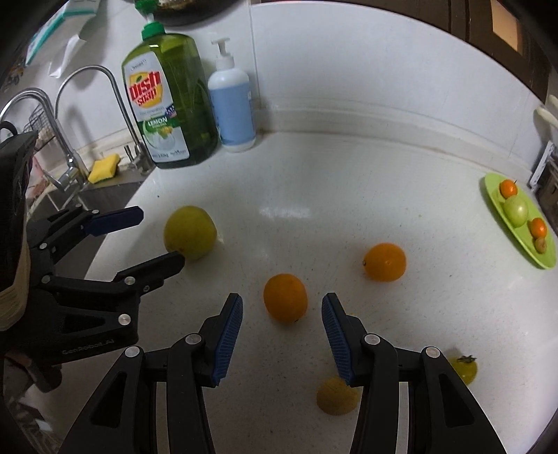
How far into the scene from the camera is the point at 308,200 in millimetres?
238

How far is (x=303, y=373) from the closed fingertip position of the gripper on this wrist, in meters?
0.060

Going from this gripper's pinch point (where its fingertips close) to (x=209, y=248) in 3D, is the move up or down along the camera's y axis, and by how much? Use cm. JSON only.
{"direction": "up", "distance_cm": 3.0}

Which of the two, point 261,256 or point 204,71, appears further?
point 204,71

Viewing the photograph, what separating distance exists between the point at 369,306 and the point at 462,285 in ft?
0.367

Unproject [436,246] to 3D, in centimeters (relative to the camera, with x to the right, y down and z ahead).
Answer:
(16.7, 0.6, 18.9)

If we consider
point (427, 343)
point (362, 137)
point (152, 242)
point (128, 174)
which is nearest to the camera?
point (427, 343)

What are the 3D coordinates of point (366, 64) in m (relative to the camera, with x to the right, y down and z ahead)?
(0.135, -0.283, 0.241)

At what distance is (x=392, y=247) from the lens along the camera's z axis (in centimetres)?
15.9

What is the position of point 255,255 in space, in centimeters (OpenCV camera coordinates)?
(-2.5, 1.4, 19.8)

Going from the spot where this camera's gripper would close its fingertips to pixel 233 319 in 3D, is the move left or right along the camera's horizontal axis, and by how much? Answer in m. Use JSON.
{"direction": "left", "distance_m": 0.025}

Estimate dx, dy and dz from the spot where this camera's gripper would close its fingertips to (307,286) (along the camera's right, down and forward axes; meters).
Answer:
(0.019, 0.002, 0.046)

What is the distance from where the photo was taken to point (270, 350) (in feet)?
0.473

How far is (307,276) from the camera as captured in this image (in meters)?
0.181

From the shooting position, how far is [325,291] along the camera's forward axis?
0.171 meters

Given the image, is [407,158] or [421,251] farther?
[407,158]

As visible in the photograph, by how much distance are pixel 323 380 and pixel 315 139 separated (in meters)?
0.336

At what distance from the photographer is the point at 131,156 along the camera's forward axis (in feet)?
0.973

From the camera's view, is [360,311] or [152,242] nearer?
[360,311]

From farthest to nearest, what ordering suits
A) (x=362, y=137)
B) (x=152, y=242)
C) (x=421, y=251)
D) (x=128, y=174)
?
(x=128, y=174)
(x=362, y=137)
(x=152, y=242)
(x=421, y=251)

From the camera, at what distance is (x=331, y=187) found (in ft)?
0.822

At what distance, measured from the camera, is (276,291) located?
145mm

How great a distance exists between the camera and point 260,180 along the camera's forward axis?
0.266 metres

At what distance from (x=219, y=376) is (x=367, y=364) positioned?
0.180ft

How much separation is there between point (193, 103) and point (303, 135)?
0.635 ft

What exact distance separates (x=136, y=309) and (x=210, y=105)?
30.9 cm

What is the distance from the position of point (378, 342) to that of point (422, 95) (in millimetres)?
404
